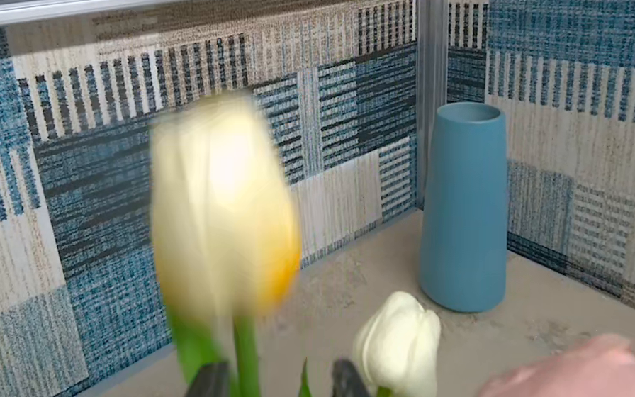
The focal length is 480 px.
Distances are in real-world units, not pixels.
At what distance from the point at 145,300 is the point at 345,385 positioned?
1.726 ft

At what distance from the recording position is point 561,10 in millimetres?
589

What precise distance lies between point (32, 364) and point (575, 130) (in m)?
0.685

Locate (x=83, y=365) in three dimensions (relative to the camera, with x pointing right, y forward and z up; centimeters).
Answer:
(-26.0, 53.9, -16.8)

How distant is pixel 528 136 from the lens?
27.10 inches

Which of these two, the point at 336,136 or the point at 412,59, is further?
the point at 412,59

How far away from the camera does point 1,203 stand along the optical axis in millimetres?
433

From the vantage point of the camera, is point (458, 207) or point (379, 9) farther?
point (379, 9)

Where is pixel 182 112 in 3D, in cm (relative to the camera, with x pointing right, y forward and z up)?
(-15.5, 52.2, 9.3)

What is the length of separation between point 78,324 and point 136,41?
29.2cm

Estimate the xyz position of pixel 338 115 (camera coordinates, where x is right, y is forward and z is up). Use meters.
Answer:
(0.026, 0.677, 0.114)

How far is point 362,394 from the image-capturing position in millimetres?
88

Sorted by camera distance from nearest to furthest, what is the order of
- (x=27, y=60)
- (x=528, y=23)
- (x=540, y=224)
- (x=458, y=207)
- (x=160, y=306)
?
(x=27, y=60) → (x=458, y=207) → (x=160, y=306) → (x=528, y=23) → (x=540, y=224)

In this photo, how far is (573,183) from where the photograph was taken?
0.668 metres

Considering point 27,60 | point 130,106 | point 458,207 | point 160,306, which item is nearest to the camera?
point 27,60

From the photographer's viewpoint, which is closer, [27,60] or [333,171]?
[27,60]

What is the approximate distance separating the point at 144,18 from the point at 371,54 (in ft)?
1.121

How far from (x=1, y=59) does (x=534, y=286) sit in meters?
0.635

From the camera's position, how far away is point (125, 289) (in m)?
0.546

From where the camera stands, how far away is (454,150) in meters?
0.523

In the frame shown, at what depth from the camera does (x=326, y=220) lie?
2.365 ft

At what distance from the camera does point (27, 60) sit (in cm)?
40.2

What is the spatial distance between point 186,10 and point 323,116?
245mm
